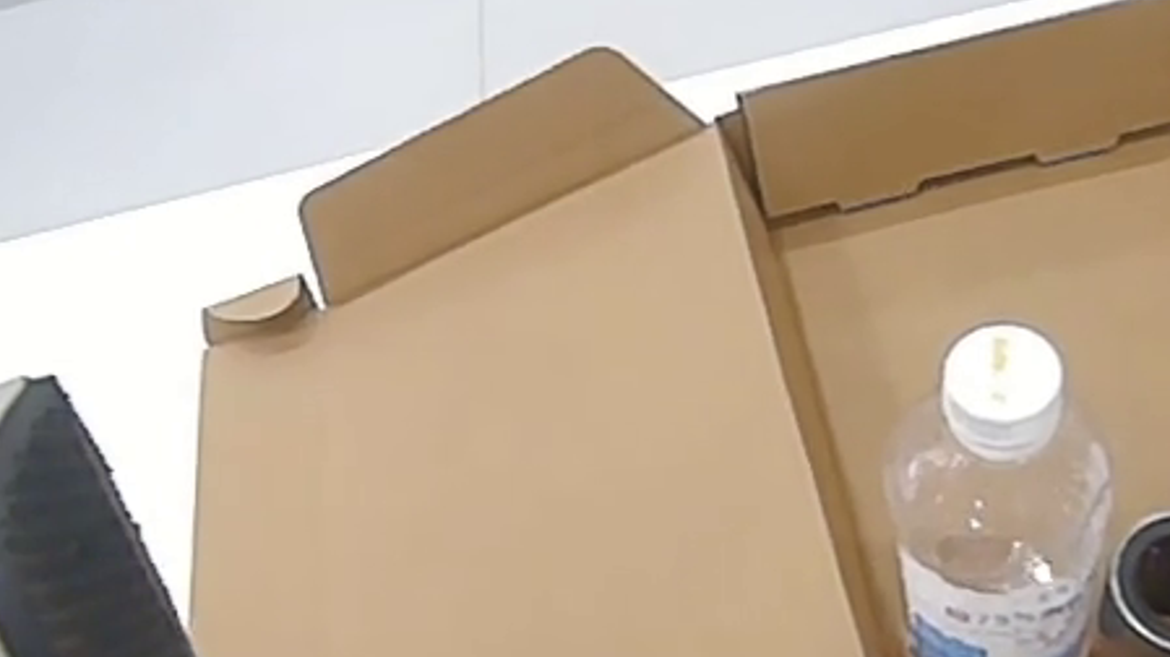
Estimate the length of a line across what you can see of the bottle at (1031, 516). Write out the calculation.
Actual size ≈ 6.2 cm
Edges: (897, 536), (1111, 505)
Size in the image = √((1111 - 897)² + (536 - 505)²) = 216 px
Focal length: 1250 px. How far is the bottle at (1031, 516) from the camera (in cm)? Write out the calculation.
Depth = focal length · actual size / size in the image = 1250 · 6.2 / 216 = 35.9 cm
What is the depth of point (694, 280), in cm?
50.3
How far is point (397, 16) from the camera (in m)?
1.990
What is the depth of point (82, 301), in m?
0.630
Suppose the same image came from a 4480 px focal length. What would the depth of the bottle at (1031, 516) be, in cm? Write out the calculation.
Depth = focal length · actual size / size in the image = 4480 · 6.2 / 216 = 128.6 cm
